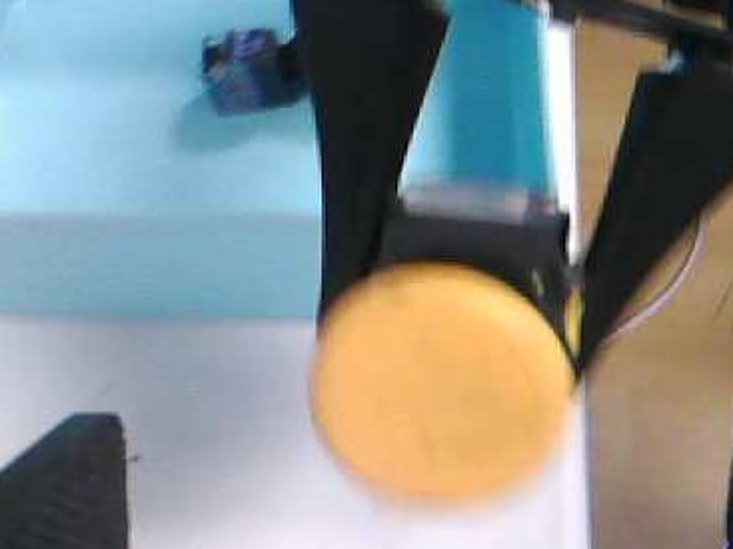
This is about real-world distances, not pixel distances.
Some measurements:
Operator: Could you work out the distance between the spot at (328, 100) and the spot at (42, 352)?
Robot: I'd say 32.7 centimetres.
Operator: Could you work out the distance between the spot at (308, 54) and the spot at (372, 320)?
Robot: I'd say 5.0 centimetres.
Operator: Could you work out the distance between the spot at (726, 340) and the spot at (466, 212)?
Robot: I'd say 117.6 centimetres.
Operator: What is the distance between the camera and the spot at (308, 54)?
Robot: Roughly 17.2 centimetres from the viewpoint.
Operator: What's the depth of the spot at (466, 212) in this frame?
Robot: The spot at (466, 212) sits about 17.6 centimetres away.
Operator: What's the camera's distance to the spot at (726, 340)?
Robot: I'd say 125.8 centimetres.
